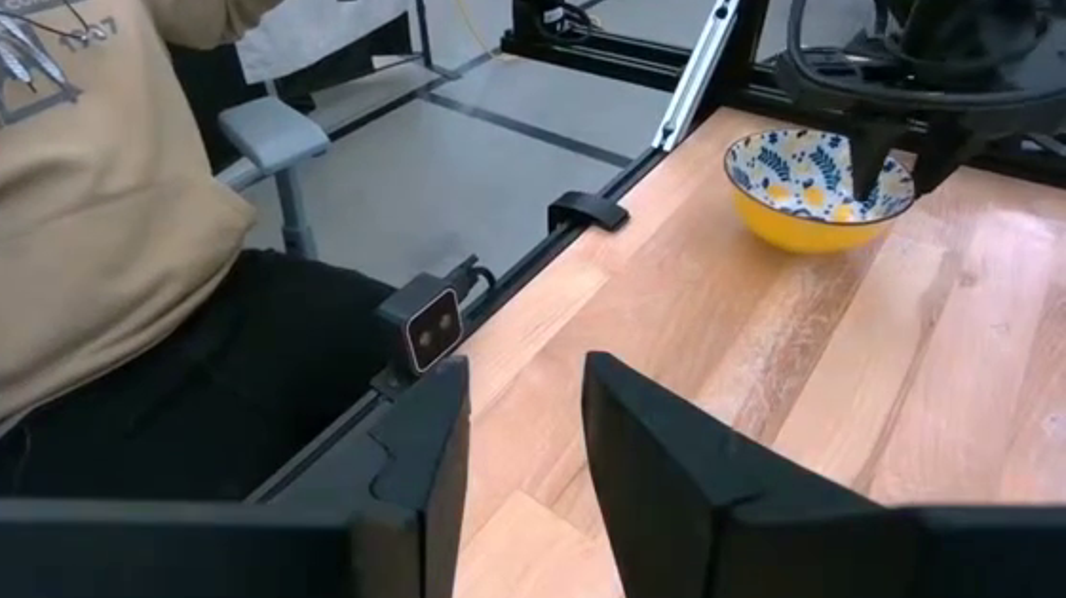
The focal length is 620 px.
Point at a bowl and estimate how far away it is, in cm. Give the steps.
Pixel: (819, 224)
Endpoints: (734, 191), (913, 191)
Apparent size = 913 − 734 = 179 px
Real size ≈ 11.7 cm
Depth = focal length × real size / apparent size = 620 × 11.7 / 179 = 40.5 cm
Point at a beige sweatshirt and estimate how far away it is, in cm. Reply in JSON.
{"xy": [50, 224], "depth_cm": 53.4}
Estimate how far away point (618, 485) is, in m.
0.087
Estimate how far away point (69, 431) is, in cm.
55.1
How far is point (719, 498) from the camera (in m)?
0.061
